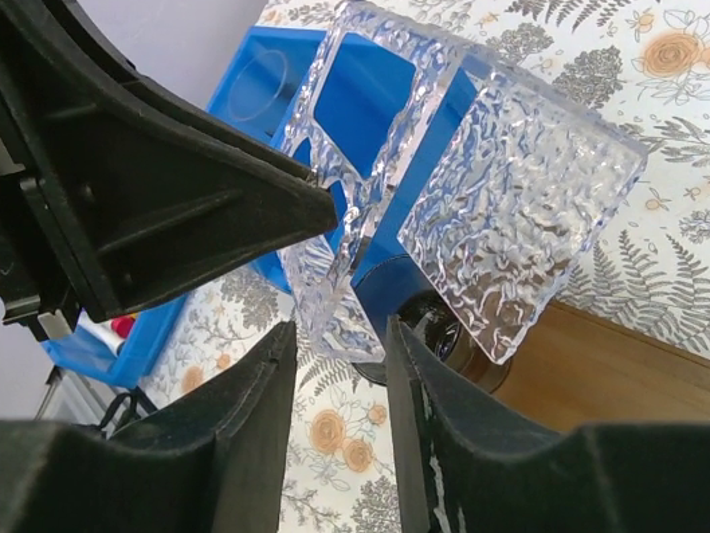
the point at 553,57 z-depth: 47.4 cm
Euclidean the point at 553,57–the point at 235,352: 44.1 cm
the point at 685,301 z distance from camera: 35.4 cm
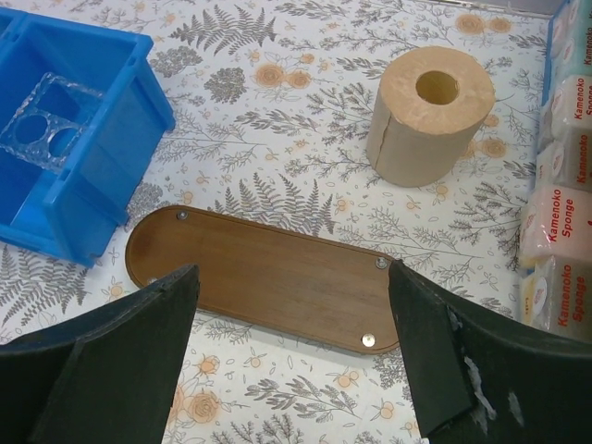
the point at 380,240 z-depth: 40.1 cm
Euclidean the point at 465,108–the point at 445,426: 30.7 cm
the point at 445,426 z distance from camera: 9.4 cm
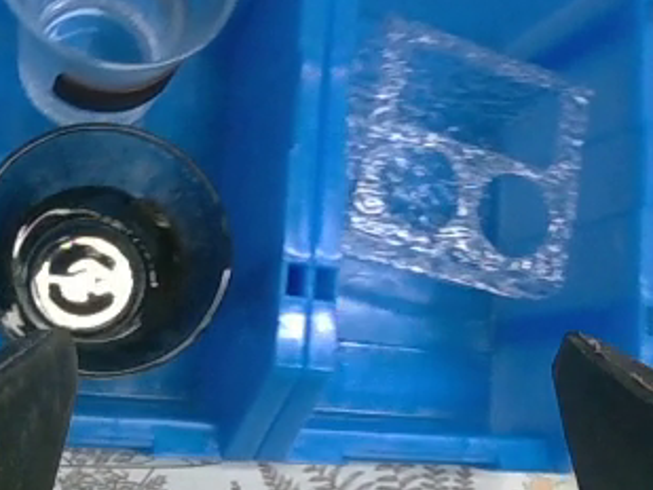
the point at 98,398 z-depth: 34.2 cm
Euclidean the point at 98,398–the point at 292,125: 14.2 cm
the point at 349,189 z distance from camera: 32.8 cm
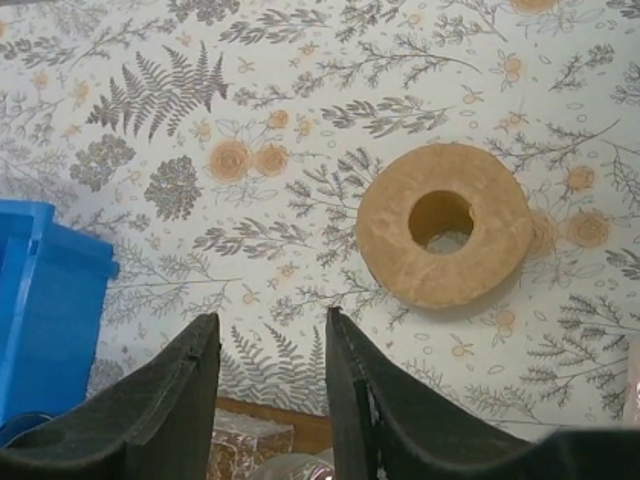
the point at 611,390 z-depth: 42.8 cm
Euclidean the point at 283,318–the point at 77,23: 39.7 cm
the point at 639,71 z distance from camera: 46.8 cm
